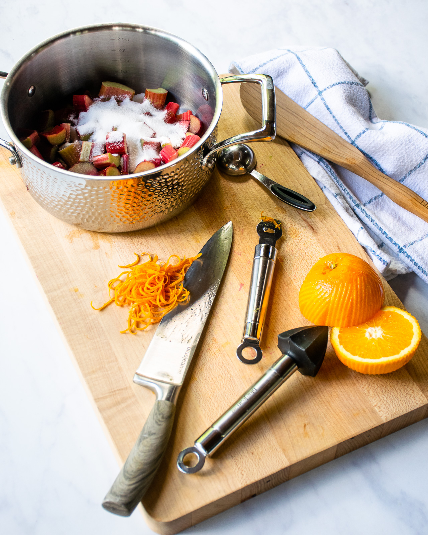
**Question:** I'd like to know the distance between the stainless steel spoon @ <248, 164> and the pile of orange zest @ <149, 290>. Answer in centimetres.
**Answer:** Looks like 18.9 cm.

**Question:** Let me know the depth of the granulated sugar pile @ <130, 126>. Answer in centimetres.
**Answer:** Its depth is about 71.2 cm.

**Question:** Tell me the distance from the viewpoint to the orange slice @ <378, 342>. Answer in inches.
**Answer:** Approximately 24.6 in.

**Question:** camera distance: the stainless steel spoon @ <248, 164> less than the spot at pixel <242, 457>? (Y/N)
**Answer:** N

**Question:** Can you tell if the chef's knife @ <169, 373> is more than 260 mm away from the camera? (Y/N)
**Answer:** Y

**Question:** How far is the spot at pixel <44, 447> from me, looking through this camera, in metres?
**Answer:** The spot at pixel <44, 447> sits about 0.654 m away.

